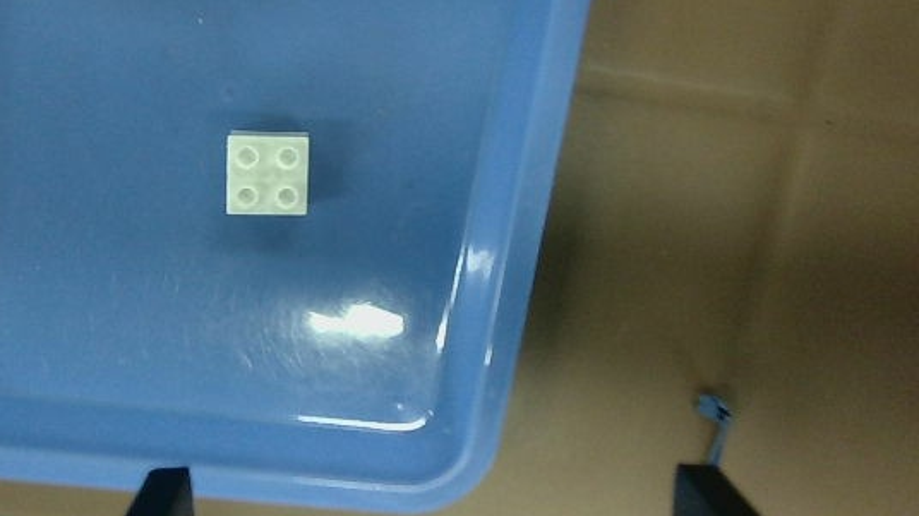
### Let's figure out how wide the block is. No need to be exact. Say it as you would aloud.
thirty-two millimetres

